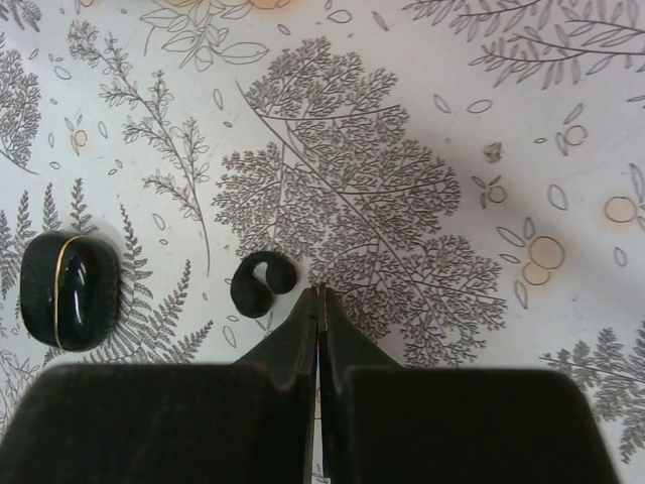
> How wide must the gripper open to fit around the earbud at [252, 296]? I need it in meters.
approx. 0.019 m
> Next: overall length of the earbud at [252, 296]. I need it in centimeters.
approx. 2.9 cm
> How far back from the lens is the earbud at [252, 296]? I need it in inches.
approx. 6.2 in
